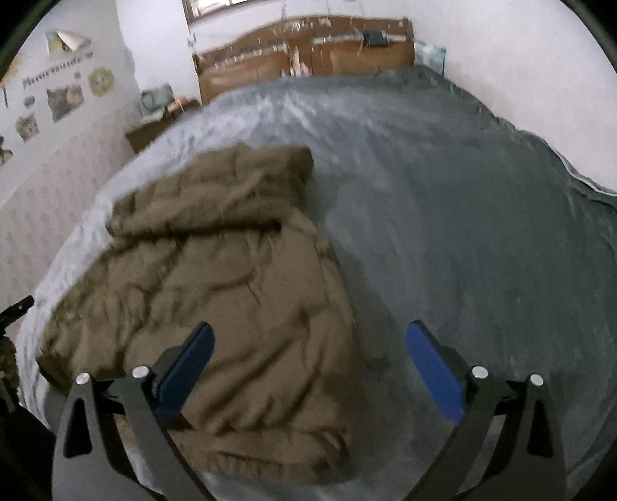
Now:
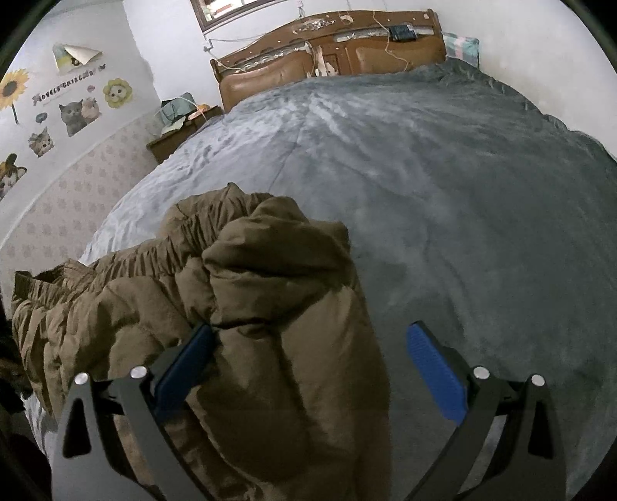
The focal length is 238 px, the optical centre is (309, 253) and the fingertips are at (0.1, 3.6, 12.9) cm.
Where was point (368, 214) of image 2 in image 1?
[330, 196]
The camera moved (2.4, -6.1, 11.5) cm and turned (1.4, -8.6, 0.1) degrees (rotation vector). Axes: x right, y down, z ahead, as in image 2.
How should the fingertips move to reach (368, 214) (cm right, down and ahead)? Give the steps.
Match in image 1: (330, 196)
Lens distortion: too large to triangulate
Depth ≈ 31.6 cm
Right of the camera ≈ 8.0 cm
Down from the camera ≈ -5.3 cm
From the fingertips = (right, down, depth) - fingertips = (8.0, -5.3, 31.6) - (0.1, 3.6, 12.9) = (7.9, -8.9, 18.7) cm
If I closed now, would that point be between the fingertips? no
